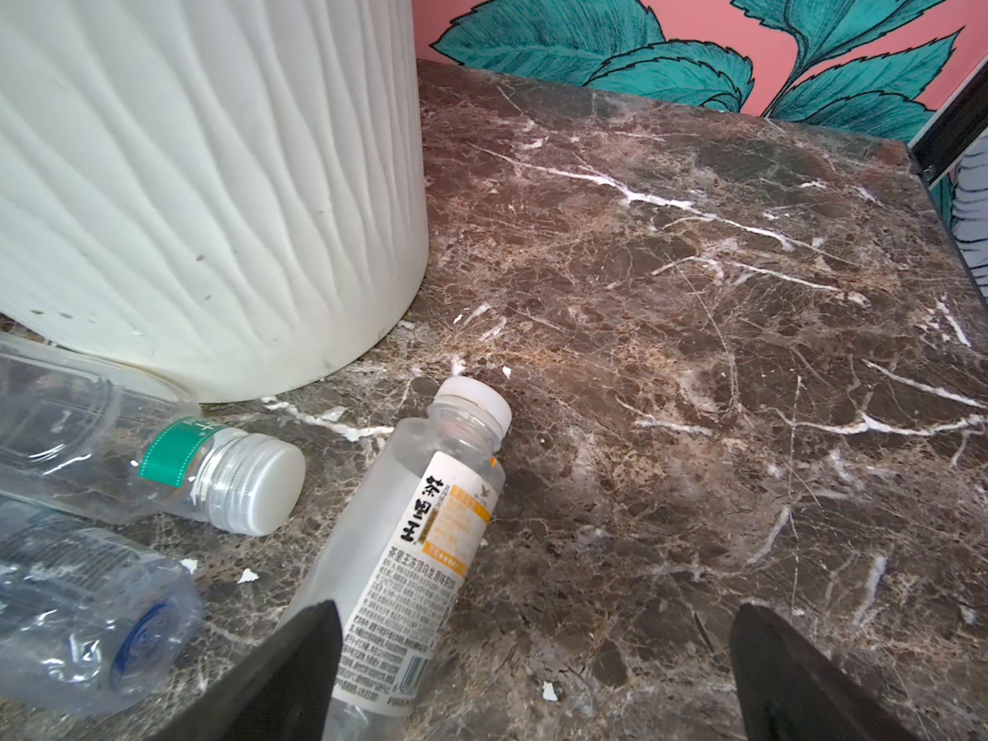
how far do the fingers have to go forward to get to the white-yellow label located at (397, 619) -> About 3.8 centimetres.
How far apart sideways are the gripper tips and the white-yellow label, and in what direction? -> Left by 4.6 centimetres.
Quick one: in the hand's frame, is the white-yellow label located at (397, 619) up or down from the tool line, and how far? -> Down by 4.8 centimetres.
